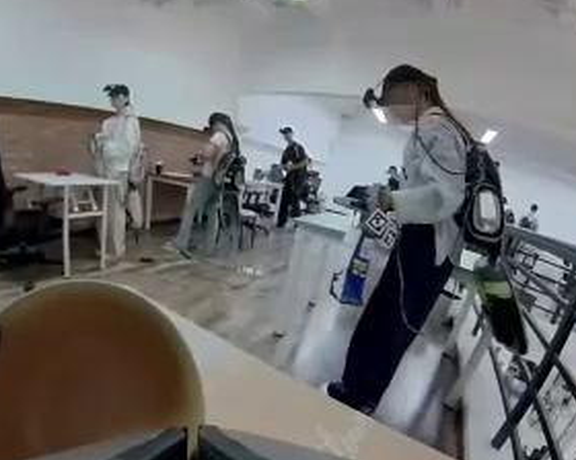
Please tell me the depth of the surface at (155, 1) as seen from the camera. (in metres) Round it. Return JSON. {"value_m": 2.8}
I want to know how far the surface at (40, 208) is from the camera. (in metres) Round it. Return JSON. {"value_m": 1.6}
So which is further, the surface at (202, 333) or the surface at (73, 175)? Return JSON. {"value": "surface at (73, 175)"}
